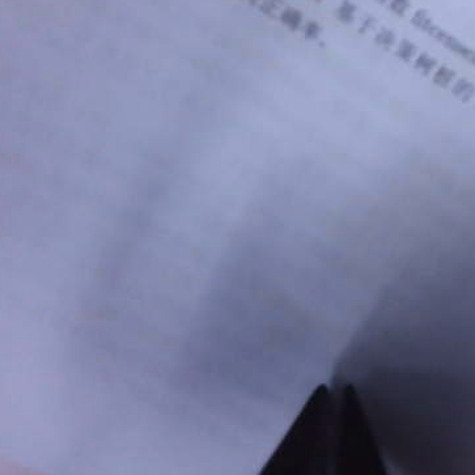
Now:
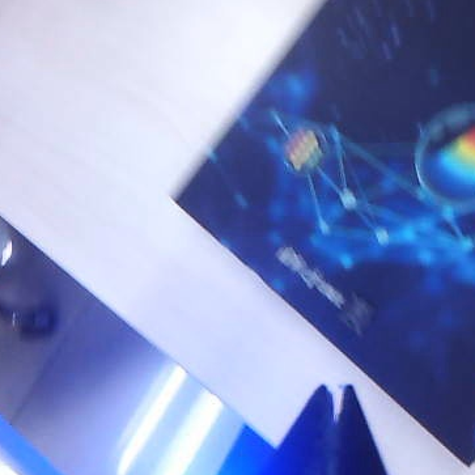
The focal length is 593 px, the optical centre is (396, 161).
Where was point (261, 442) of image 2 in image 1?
out of view
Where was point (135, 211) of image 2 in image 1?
out of view
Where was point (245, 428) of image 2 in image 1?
out of view
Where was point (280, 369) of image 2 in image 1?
out of view
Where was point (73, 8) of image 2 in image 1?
out of view
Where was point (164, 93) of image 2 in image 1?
out of view
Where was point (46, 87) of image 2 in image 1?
out of view
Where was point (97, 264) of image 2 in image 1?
out of view
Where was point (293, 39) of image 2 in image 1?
out of view
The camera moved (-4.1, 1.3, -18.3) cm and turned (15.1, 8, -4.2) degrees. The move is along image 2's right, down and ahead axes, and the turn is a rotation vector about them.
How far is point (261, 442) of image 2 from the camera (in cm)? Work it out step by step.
Match in image 1: out of view, so can't triangulate
Depth by eye ~ 28.1 cm
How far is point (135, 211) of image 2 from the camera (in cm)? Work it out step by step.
Match in image 1: out of view, so can't triangulate
Depth by eye ~ 34.5 cm
